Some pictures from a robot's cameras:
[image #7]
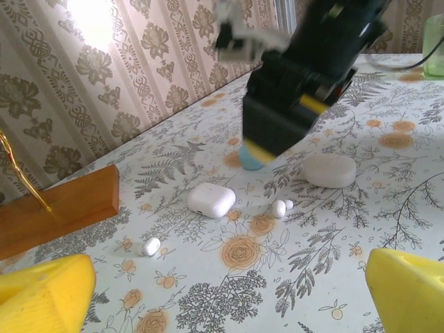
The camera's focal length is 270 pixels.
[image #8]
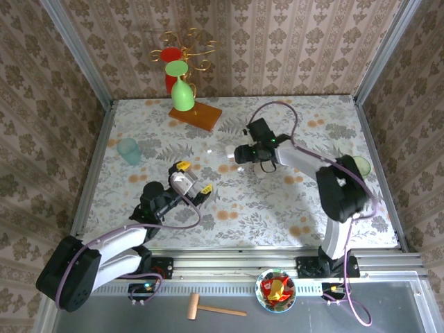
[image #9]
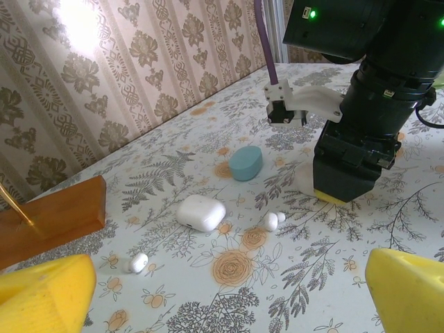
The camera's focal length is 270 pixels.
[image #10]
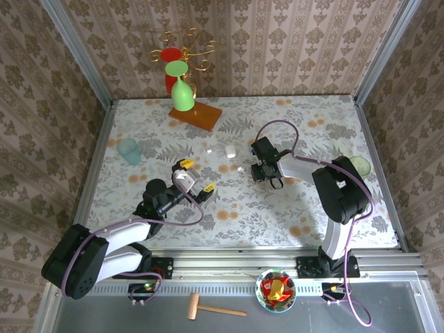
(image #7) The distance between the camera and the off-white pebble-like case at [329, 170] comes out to 31 cm.
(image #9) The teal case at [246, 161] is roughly 5 cm across.
